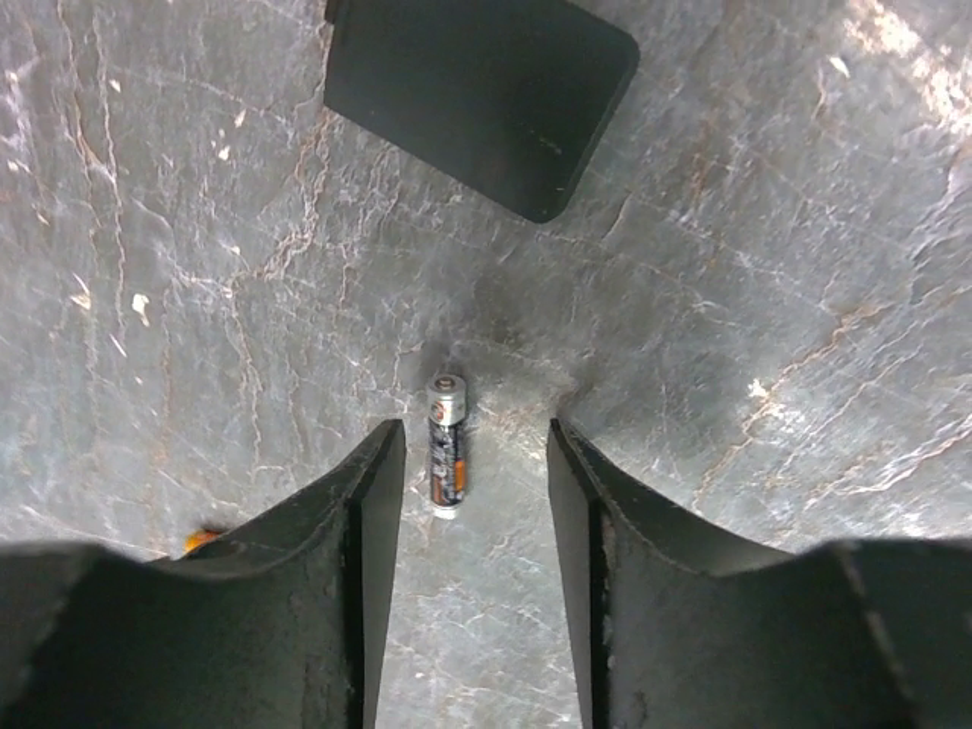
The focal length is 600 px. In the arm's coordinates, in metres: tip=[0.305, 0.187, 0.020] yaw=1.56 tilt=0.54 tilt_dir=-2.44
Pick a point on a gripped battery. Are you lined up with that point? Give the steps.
Gripped battery: at (447, 388)
Where the gripper would land: (487, 418)
Offset right in the picture: about -0.009 m
Offset up in the picture: about 0.010 m
Picture right, in the arm's axes = (cos(yaw), sin(yaw)) = (cos(1.56), sin(1.56)) = (0.011, 1.000)
Picture up, in the arm's axes = (-sin(yaw), cos(yaw)) = (-1.000, 0.011)
Move = offset right * picture right + offset up * picture up = -0.009 * (0.011, 1.000) + 0.010 * (-1.000, 0.011) = (-0.010, -0.009) m
Target = tip + move = (0.305, 0.187) + (-0.010, -0.009) = (0.295, 0.178) m
Distance to move = sqrt((-0.010)^2 + (-0.009)^2) = 0.013 m
Lined up (within 0.02 m)? 0.013 < 0.02, so yes
